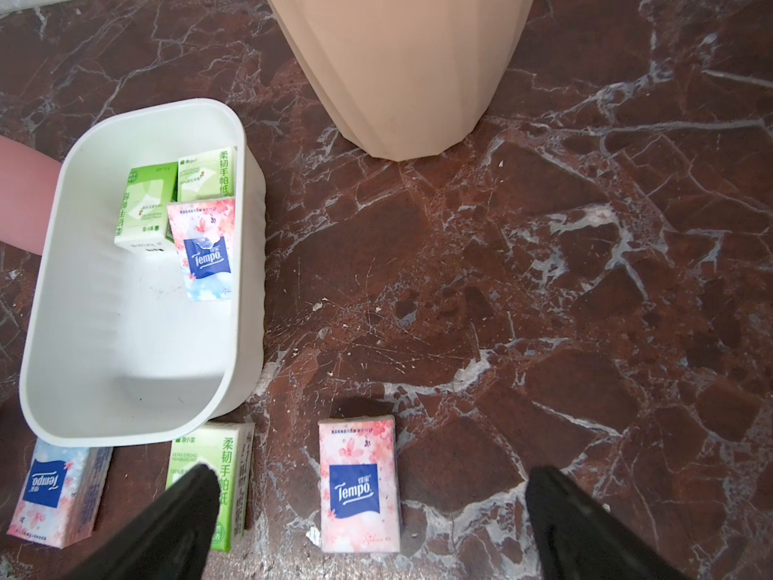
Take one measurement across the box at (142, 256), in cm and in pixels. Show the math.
True size ≈ 24.8 cm
Opposite edges: (140, 444), (144, 108)
Apparent size = √((144 − 140)² + (444 − 108)²) = 336 px
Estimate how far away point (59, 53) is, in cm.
41.1
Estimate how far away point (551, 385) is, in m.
0.24
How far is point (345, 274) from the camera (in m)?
0.28
